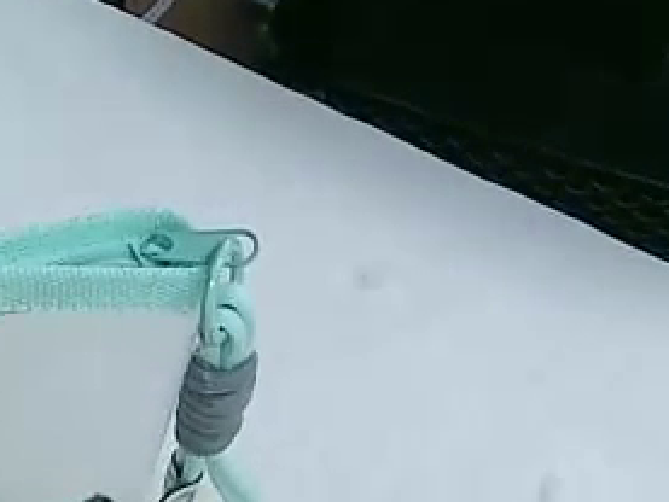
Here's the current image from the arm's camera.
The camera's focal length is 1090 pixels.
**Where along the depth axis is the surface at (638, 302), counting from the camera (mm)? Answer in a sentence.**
Measured from the camera, the surface at (638, 302) is 558mm away.

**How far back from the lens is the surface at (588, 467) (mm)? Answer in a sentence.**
Looking through the camera, the surface at (588, 467) is about 480mm away.

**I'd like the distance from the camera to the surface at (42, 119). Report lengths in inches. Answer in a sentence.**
The depth of the surface at (42, 119) is 22.3in.

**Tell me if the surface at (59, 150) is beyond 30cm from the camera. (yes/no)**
Yes.

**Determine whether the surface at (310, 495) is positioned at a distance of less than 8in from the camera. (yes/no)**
No.

